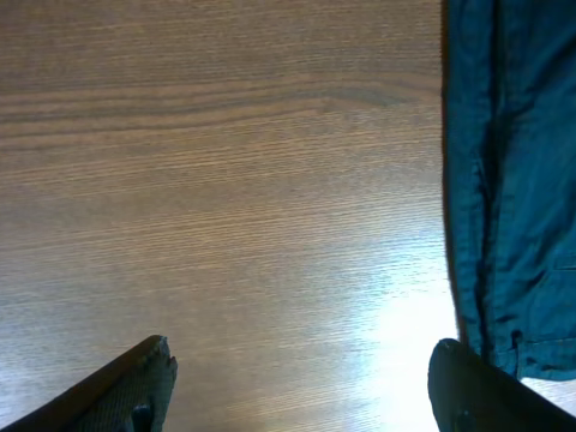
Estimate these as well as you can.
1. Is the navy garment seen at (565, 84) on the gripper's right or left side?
Right
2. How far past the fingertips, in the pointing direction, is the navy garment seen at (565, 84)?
8.7 in
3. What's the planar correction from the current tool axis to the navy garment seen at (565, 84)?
Right by 7.4 in, up by 1.6 in
